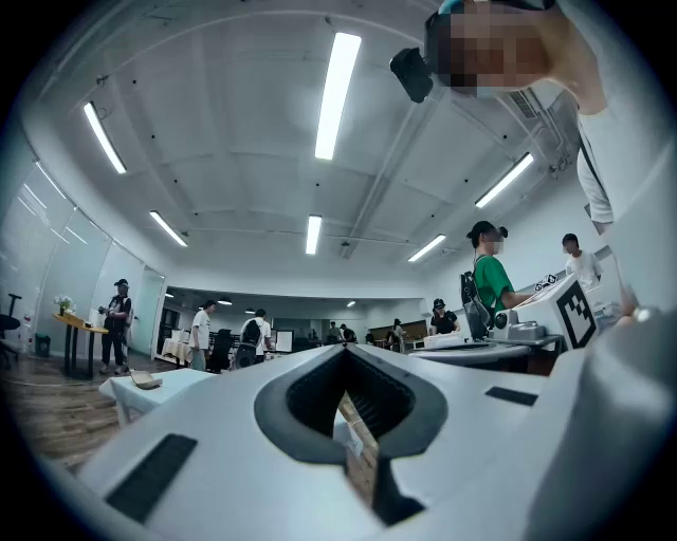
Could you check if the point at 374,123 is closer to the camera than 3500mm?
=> yes
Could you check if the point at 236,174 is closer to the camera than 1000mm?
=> no
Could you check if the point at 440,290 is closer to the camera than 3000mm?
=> no
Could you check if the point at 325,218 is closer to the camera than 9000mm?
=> yes
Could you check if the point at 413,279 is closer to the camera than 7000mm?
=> yes
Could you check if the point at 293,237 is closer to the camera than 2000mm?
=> no
